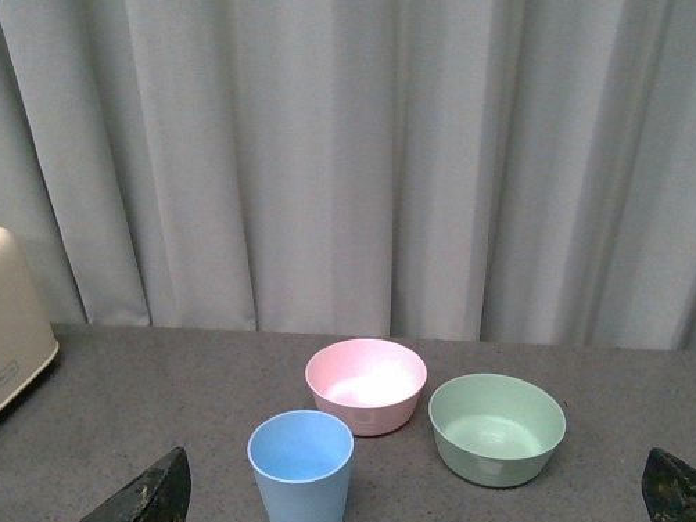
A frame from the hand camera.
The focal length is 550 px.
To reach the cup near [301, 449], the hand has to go left.
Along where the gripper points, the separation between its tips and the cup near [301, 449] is twenty-seven centimetres.
